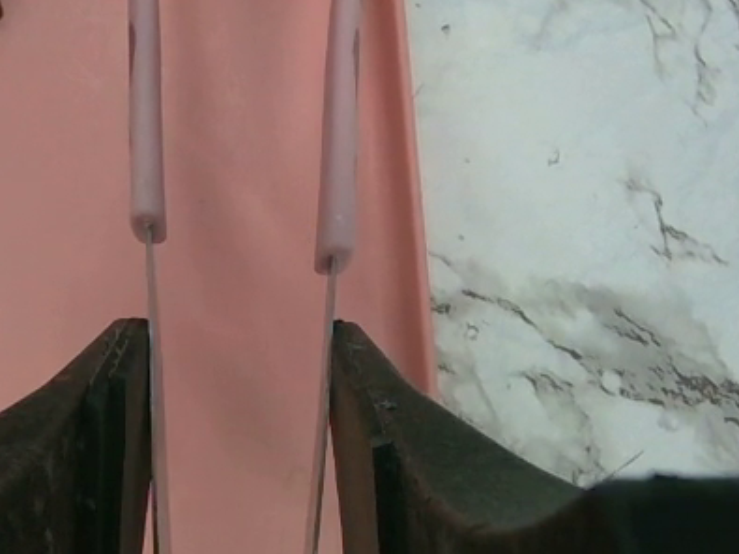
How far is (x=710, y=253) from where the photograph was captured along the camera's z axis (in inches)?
8.89

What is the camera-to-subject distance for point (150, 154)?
142 millimetres

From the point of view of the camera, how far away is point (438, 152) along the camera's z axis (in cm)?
21.3

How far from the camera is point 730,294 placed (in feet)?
0.747

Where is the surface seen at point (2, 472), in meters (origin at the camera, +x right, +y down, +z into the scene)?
(-0.035, 0.019, 0.074)

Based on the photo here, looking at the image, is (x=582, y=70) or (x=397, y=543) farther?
(x=582, y=70)

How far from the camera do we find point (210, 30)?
7.81 inches

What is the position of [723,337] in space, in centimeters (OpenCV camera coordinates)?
(9.3, 1.6, 22.8)

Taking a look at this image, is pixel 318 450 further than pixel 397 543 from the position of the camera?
Yes

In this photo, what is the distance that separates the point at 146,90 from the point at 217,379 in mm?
87

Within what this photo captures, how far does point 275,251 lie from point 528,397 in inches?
3.04

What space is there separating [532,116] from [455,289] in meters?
0.049

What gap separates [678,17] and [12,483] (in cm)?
20.4

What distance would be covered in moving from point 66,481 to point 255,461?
0.433 ft

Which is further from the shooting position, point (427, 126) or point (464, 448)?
point (427, 126)

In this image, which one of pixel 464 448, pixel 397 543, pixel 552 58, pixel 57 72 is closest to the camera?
pixel 397 543

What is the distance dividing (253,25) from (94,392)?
0.126m

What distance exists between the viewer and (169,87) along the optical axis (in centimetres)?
19.8

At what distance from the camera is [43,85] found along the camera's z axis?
0.194m

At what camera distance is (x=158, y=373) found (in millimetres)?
202

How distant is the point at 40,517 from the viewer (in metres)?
0.072

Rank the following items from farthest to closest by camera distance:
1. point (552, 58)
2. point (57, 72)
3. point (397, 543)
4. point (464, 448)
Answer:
point (552, 58) → point (57, 72) → point (464, 448) → point (397, 543)

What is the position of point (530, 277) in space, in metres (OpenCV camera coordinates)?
(0.041, 0.000, 0.220)
